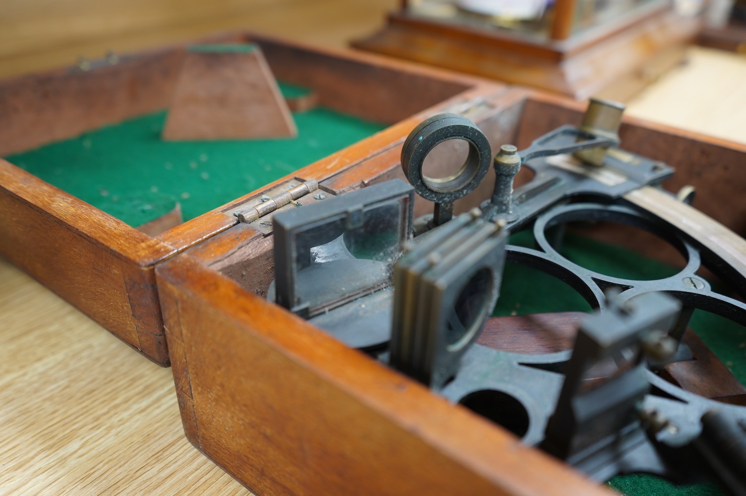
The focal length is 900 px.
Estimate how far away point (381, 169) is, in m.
0.364
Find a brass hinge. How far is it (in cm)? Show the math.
Pixel: (277, 203)
Endpoints: (237, 218), (318, 186)
Span in pixels = √((318 − 237)² + (218 − 186)²) = 87 px
Physical span ≈ 3.2 cm
Depth = focal length × physical span ÷ span in pixels = 900 × 3.2 ÷ 87 = 33.1 cm
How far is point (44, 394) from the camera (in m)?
0.352
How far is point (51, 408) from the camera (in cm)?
34.6
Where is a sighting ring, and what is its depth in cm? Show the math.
Pixel: (433, 139)
Endpoints: (414, 191), (476, 125)
Span in pixels = √((476 − 414)² + (191 − 125)²) = 91 px
Physical span ≈ 3.3 cm
Depth = focal length × physical span ÷ span in pixels = 900 × 3.3 ÷ 91 = 32.6 cm
